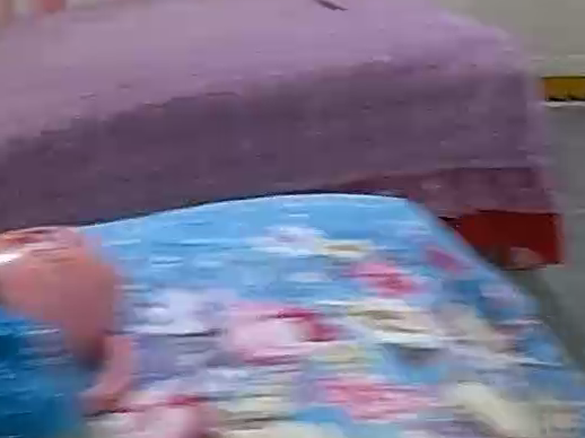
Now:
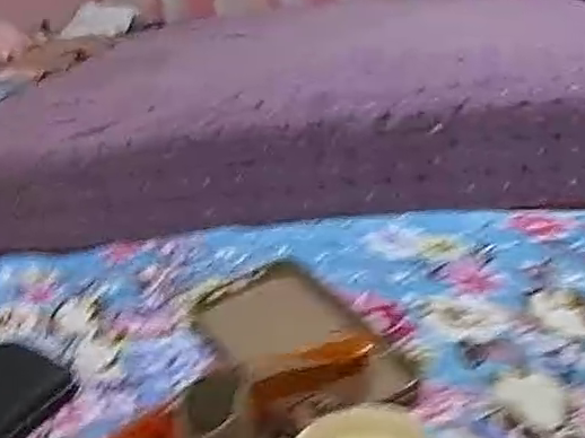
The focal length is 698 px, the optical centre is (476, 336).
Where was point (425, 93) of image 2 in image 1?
[54, 109]
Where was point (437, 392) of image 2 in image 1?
out of view
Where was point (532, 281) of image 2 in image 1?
out of view
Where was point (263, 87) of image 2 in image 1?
out of view
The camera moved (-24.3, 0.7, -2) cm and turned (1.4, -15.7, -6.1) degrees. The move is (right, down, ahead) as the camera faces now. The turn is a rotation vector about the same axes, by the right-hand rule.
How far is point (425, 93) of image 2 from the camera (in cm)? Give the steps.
In image 1: (54, 109)
Lens distortion: too large to triangulate
Estimated depth ≈ 97.9 cm
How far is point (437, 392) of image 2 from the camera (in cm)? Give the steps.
In image 1: out of view, so can't triangulate
Estimated depth ≈ 34.0 cm
